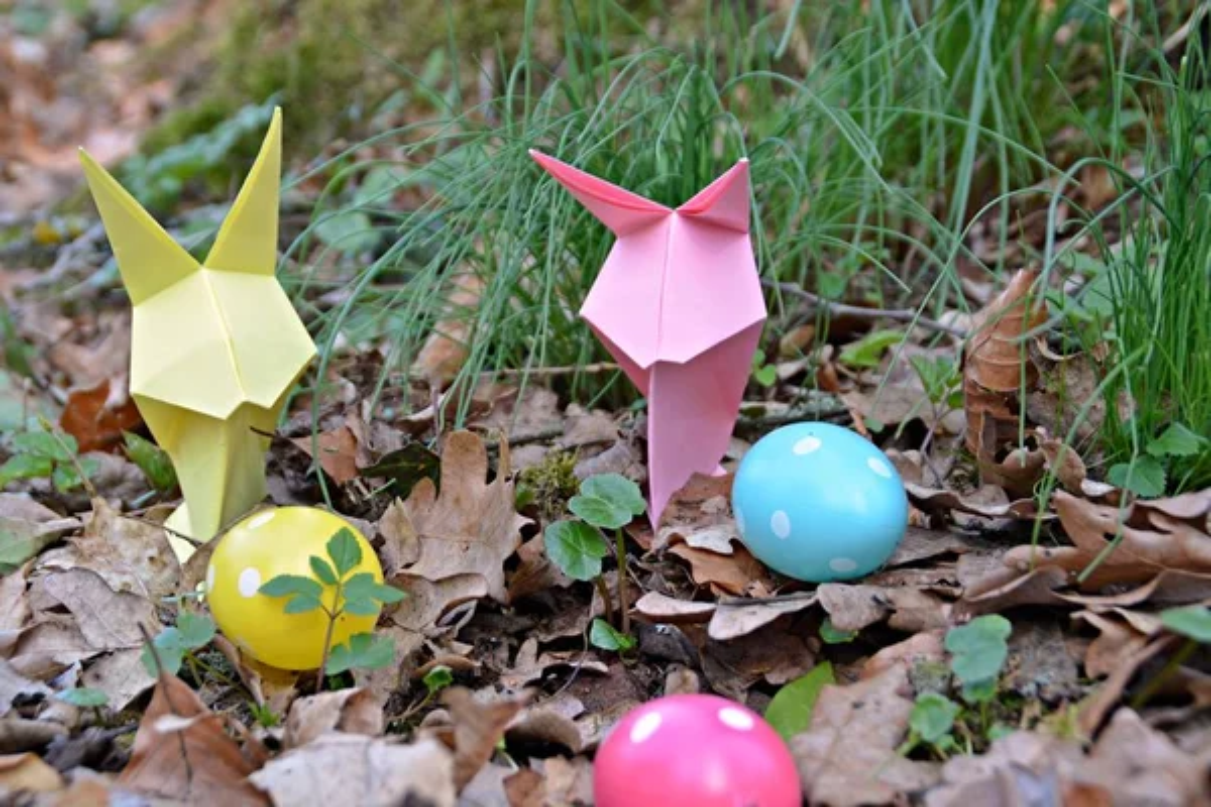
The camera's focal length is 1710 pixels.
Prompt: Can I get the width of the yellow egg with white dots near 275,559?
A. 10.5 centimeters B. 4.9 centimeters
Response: B. 4.9 centimeters

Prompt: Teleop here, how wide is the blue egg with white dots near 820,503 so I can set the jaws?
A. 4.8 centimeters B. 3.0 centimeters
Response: A. 4.8 centimeters

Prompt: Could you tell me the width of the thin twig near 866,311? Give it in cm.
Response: 0.3 centimeters

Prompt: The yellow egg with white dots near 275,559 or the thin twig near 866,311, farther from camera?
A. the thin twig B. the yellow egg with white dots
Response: A. the thin twig

